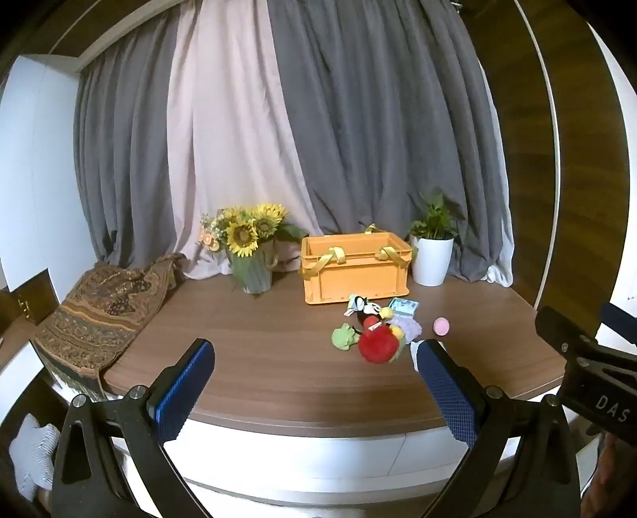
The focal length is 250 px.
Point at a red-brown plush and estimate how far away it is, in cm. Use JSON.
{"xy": [377, 346], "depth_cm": 42.6}
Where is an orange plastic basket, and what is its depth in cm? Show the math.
Position in the image: (368, 265)
Edge pixels: (299, 271), (408, 263)
Apparent size = √((408 − 299)² + (271 − 263)²) = 109 px
True size ≈ 28.3 cm
Depth = focal length × true size ÷ apparent size = 250 × 28.3 ÷ 109 = 64.9 cm
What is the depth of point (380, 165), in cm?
70.5
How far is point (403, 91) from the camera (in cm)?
60.0
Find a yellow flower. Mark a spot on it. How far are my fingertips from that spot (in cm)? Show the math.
Where the fingertips would meet: pixel (315, 334), depth ≈ 13.1 cm
Yellow flower: pixel (242, 232), depth ≈ 60.9 cm
Forward = object depth − fingertip depth = 60.9 − 13.1 = 47.8 cm
Right of the fingertips ≈ -19.0 cm
Down from the fingertips ≈ -13.3 cm
Straight-line distance = √(forward² + right² + down²) = √(47.8² + (-19.0)² + (-13.3)²) = 53.1 cm
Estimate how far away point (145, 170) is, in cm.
69.1
